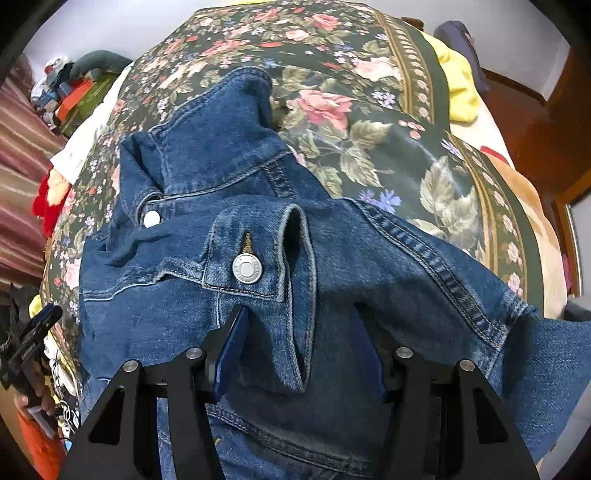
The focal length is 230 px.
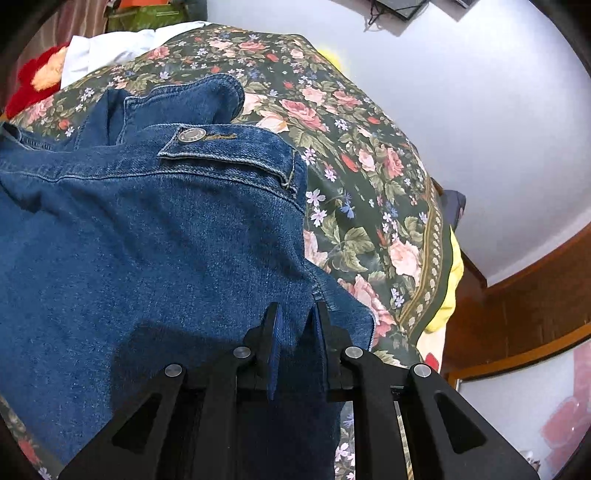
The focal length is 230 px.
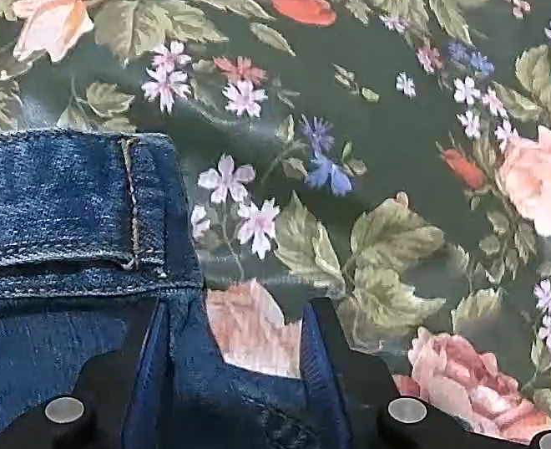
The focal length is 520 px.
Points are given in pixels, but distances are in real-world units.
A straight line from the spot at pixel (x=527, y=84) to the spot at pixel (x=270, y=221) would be 17 centimeters long.
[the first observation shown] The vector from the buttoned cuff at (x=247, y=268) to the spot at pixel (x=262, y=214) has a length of 3 centimeters.
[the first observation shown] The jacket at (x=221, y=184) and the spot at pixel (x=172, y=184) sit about 6 centimeters from each other.
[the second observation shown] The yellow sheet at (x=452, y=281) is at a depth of 30 centimeters.
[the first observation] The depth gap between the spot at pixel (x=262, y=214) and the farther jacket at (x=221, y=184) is 3 centimeters.
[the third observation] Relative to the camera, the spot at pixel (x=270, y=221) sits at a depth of 15 centimeters.
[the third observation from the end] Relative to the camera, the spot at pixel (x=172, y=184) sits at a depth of 17 centimeters.
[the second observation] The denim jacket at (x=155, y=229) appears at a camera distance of 11 centimeters.
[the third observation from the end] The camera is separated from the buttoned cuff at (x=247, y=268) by 11 centimeters.
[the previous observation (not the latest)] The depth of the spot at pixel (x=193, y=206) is 11 centimeters.
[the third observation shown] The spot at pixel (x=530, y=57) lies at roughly 24 centimeters from the camera.
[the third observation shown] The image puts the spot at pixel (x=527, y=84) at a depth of 23 centimeters.
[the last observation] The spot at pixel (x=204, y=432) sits 11 centimeters from the camera.
